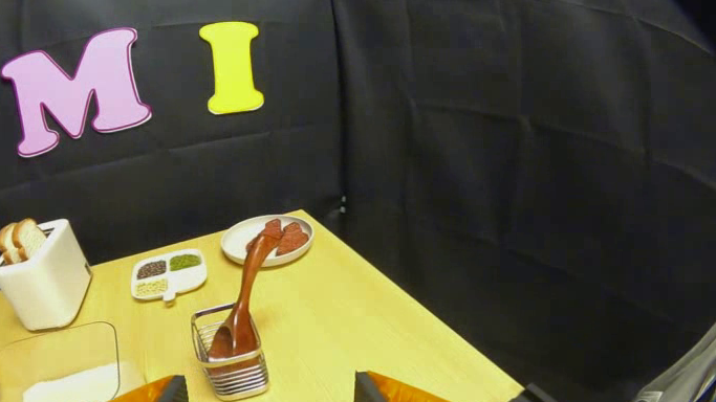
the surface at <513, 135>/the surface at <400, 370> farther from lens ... The surface at <513, 135>.
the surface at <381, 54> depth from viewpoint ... 0.866 m.
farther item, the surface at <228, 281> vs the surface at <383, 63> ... The surface at <383, 63>.
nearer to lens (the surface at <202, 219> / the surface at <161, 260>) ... The surface at <161, 260>.
